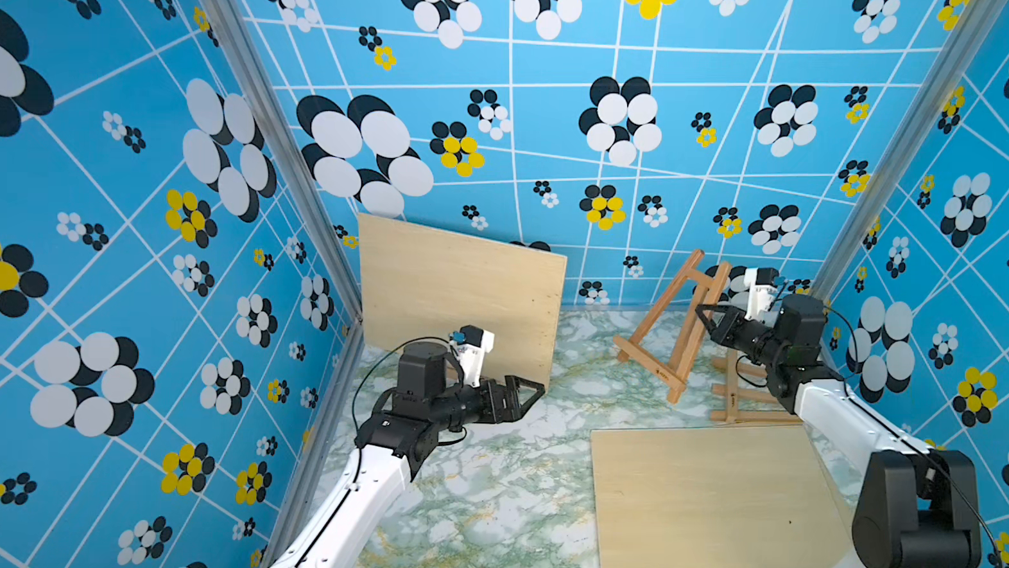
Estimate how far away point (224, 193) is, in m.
0.769
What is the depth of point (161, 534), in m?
0.664
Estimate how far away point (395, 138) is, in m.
0.923
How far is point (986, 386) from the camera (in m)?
0.767
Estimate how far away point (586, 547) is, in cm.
85.4
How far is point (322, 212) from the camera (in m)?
1.030
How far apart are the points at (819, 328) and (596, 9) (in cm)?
62.1
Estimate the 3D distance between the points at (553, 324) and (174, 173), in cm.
63.2
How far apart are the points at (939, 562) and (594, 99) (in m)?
0.851
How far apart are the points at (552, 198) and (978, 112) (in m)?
0.748
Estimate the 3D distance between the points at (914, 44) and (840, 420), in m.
0.694
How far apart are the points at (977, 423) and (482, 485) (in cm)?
86.7
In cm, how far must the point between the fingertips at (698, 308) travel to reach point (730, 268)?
8.9
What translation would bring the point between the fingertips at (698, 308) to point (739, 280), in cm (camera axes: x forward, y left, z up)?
-7.3, -4.8, 4.2
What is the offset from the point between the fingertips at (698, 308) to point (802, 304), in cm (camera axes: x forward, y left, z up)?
-18.0, -9.8, -0.9
